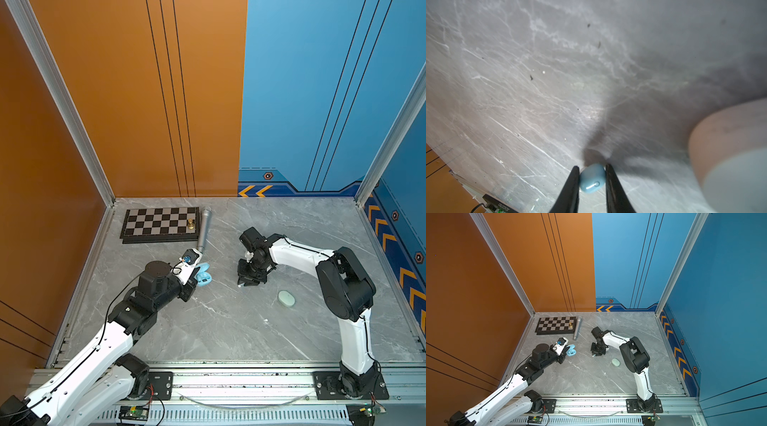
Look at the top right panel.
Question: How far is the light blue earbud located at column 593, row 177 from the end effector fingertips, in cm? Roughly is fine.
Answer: Something like 1 centimeter.

